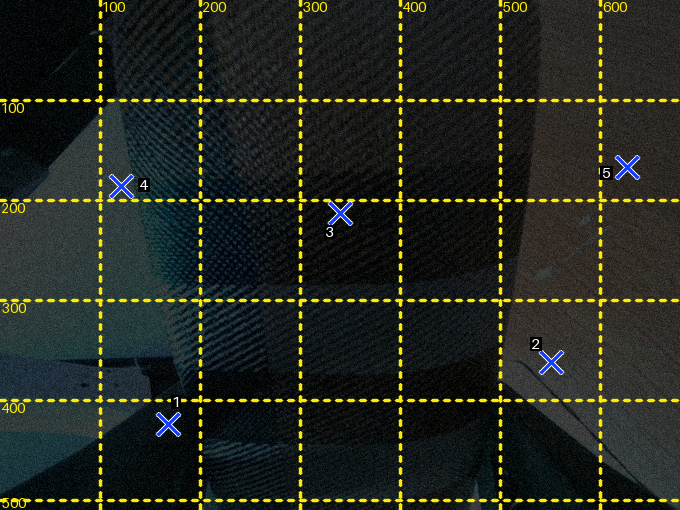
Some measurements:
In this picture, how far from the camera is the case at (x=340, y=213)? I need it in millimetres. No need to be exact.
About 60 millimetres
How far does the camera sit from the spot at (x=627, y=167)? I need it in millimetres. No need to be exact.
About 221 millimetres
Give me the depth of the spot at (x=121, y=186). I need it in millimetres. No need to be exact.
About 609 millimetres
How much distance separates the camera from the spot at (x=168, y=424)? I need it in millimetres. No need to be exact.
About 70 millimetres
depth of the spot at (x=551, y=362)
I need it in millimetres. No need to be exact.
About 242 millimetres
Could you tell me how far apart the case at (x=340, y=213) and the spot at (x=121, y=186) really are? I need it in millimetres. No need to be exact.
About 643 millimetres
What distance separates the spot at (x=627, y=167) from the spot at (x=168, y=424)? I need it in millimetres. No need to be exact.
About 250 millimetres
